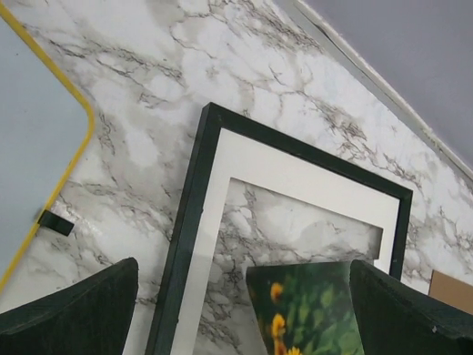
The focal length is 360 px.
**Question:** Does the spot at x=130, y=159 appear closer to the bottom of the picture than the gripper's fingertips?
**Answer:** No.

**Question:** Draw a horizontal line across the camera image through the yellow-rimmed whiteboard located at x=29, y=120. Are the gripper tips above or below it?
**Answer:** In the camera image, the gripper tips are below the yellow-rimmed whiteboard located at x=29, y=120.

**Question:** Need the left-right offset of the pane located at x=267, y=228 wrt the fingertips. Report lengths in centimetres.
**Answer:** The off-center distance of the pane located at x=267, y=228 from the gripper centerline is 1.7 cm right.

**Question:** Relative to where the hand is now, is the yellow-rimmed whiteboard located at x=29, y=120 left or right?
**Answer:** The yellow-rimmed whiteboard located at x=29, y=120 lies to the gripper's left.

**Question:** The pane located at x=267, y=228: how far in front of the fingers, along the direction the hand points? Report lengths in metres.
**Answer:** The fingertips would come level with the pane located at x=267, y=228 after a forward move of 0.198 m.

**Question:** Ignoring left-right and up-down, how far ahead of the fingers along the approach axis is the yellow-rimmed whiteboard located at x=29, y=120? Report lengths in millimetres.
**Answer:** Along where the gripper points, the separation between its tips and the yellow-rimmed whiteboard located at x=29, y=120 is 141 mm.

